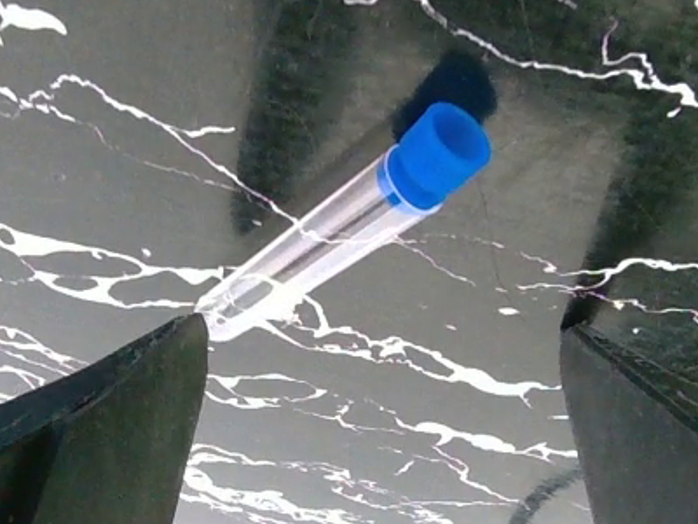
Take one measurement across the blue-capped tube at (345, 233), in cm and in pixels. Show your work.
Physical span ≈ 1.4 cm
Opposite edges: (321, 203), (365, 256)
Apparent span = √((365 − 321)² + (256 − 203)²) = 69 px
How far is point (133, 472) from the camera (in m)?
0.105
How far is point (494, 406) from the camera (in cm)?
18.0
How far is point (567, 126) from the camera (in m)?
0.108
